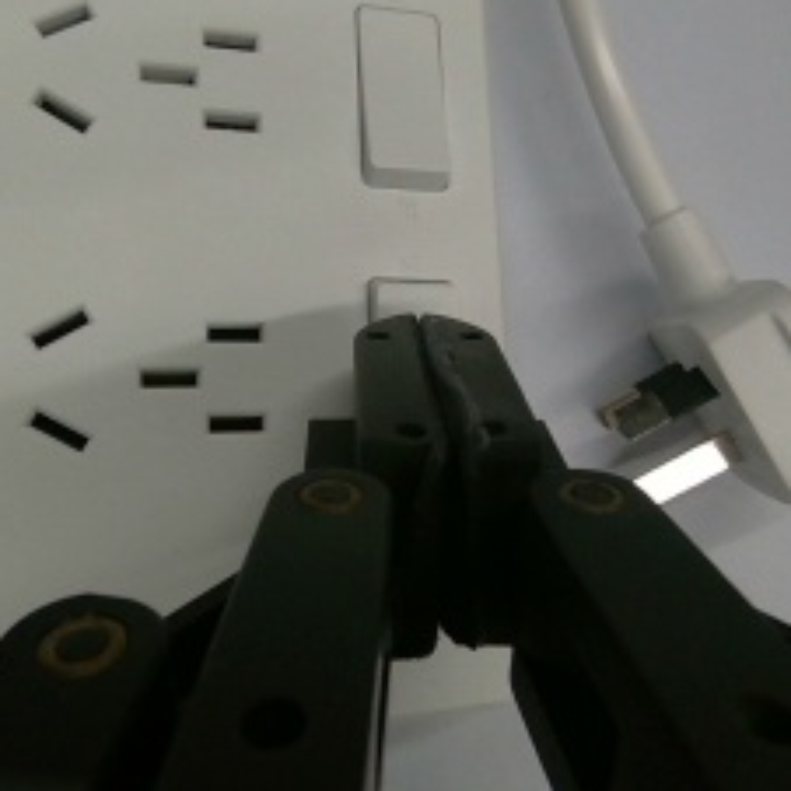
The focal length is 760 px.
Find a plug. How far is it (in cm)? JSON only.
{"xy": [736, 334], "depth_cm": 12.2}
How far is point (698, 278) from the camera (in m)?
0.13
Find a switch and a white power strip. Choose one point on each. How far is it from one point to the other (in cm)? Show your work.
Switch: at (404, 103), depth: about 11.6 cm
White power strip: at (201, 155), depth: about 10.8 cm
Offset across the image: about 3.1 cm
Depth offset = 11.6 - 10.8 = 0.8 cm
Straight-line distance = sqrt(offset across the image^2 + depth offset^2) = sqrt(3.1^2 + 0.8^2) = 3.2 cm
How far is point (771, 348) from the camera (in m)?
0.12
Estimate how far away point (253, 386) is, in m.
0.11
